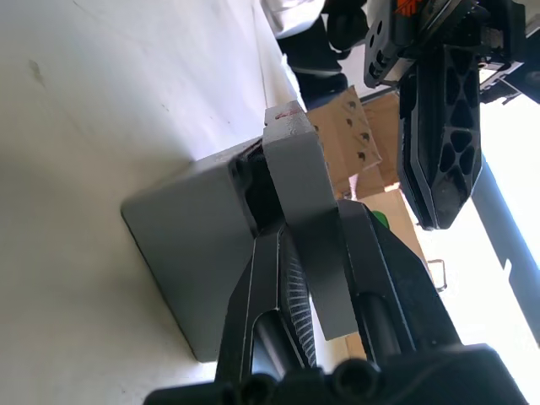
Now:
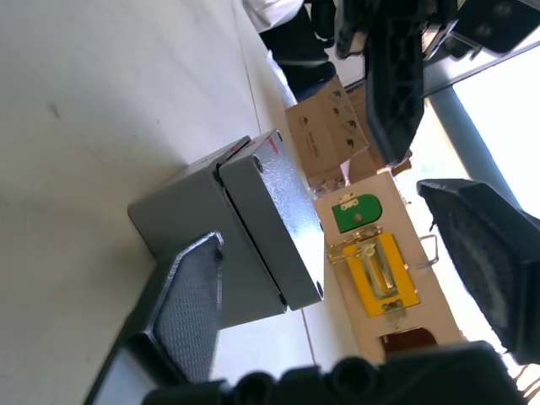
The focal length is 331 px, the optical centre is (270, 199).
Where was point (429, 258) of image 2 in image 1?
[437, 285]
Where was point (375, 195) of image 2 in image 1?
[383, 212]
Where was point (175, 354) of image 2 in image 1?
on the gripper
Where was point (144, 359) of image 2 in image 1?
on the gripper
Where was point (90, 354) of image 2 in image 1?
out of view
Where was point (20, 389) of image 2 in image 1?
out of view
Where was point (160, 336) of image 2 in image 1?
on the gripper
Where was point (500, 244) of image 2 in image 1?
on the gripper
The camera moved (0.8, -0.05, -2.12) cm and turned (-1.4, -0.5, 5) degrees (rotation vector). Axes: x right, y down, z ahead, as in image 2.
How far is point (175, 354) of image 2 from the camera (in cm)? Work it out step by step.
Match in image 1: it moves with the camera, so can't triangulate
Estimated depth: about 6.5 cm
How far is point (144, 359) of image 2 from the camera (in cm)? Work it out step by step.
Match in image 1: it moves with the camera, so can't triangulate
Estimated depth: about 6.2 cm
